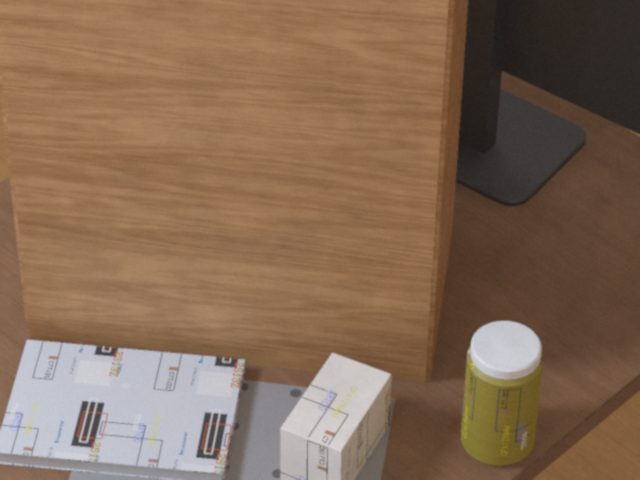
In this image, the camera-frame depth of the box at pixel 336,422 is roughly 230 centimetres.
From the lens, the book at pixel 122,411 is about 239 centimetres away.
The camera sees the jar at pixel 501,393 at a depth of 229 centimetres.
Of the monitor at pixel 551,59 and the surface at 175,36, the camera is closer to the surface at 175,36.
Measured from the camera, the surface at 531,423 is 234 centimetres away.
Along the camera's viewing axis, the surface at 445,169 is 228 centimetres out.
